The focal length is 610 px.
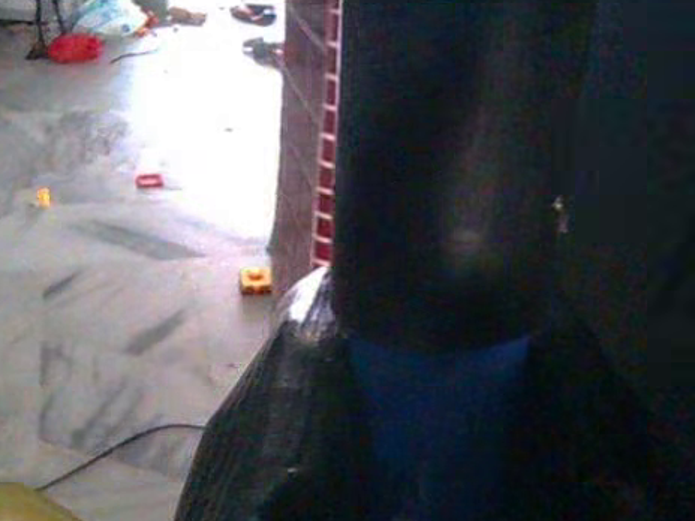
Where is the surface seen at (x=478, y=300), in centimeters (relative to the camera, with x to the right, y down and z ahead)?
(1.3, 0.4, 6.0)

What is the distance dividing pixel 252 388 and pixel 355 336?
0.041 feet

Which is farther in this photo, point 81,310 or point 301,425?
point 81,310

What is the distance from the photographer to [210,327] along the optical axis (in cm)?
95.8

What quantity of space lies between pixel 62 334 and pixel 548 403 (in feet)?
3.21

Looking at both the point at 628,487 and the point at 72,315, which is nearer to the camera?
the point at 628,487

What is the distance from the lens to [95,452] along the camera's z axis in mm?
774

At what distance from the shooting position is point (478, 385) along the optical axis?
2.50 inches

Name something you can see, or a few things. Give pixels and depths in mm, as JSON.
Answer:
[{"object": "grey floor", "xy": [77, 280], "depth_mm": 1020}]

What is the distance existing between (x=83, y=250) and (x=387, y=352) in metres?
1.12

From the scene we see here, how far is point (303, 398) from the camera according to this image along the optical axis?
0.06 meters

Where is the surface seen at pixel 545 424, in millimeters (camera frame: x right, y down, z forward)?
(20, 17, 62)

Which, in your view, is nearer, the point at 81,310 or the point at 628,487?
the point at 628,487

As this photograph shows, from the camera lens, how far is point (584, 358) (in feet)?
0.21

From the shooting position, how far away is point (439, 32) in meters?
0.06

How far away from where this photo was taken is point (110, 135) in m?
1.46

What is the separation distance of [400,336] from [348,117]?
0.076 feet

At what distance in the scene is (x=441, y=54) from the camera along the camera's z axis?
2.20 inches
